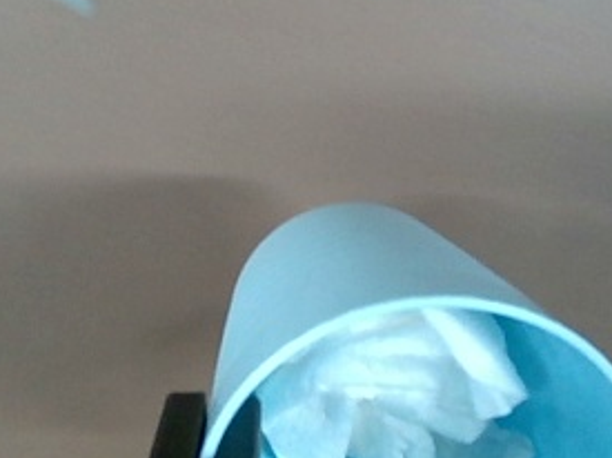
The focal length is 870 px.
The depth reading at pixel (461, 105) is 266 mm.
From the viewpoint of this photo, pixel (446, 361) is 180 mm away.
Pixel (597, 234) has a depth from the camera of 282 mm.
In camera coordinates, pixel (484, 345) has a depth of 178 mm.
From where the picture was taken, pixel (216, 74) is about 255 mm away.
